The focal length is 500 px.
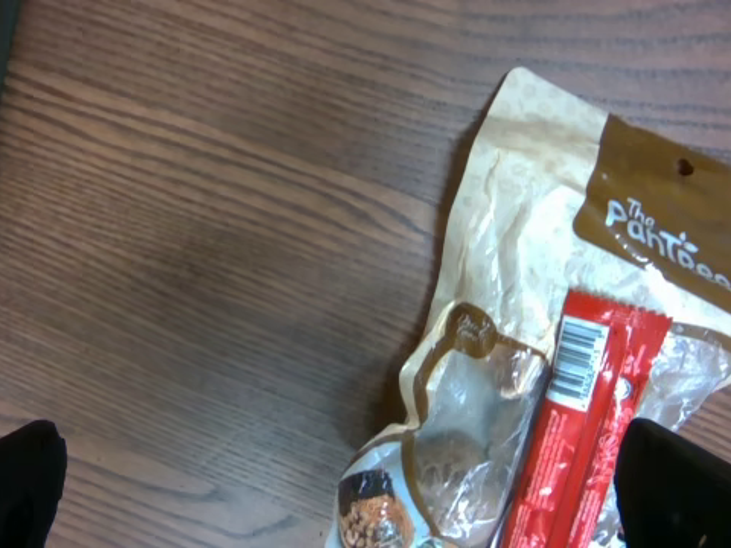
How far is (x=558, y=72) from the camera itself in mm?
210

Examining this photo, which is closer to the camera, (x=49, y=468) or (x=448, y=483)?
(x=49, y=468)

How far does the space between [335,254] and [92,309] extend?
12.0 cm

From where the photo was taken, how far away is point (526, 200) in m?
0.194

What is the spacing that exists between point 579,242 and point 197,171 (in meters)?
0.161

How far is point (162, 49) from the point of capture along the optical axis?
0.693 feet

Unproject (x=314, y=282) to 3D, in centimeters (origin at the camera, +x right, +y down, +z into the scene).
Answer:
(-2.3, 0.4, 22.4)

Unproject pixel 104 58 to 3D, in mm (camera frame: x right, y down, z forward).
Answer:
(-117, -97, 212)

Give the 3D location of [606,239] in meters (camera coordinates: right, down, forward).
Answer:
(0.088, -0.013, 0.188)

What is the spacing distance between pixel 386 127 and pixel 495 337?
99mm

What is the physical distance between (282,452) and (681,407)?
0.169 meters

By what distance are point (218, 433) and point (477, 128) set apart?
0.183 metres

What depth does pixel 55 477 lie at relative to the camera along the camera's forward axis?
8.3cm

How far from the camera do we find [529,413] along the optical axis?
19.9 cm

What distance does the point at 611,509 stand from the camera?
20.1 centimetres

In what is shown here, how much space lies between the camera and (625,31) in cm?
20.7

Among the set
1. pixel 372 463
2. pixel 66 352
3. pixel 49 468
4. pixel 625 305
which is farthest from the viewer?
pixel 66 352

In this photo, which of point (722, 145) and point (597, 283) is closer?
point (597, 283)

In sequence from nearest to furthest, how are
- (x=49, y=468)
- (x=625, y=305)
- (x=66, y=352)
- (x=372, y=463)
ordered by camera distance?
(x=49, y=468) → (x=625, y=305) → (x=372, y=463) → (x=66, y=352)

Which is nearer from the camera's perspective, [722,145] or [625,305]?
[625,305]

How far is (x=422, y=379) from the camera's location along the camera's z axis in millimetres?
216

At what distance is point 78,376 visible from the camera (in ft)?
0.761

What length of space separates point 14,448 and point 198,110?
0.175 m
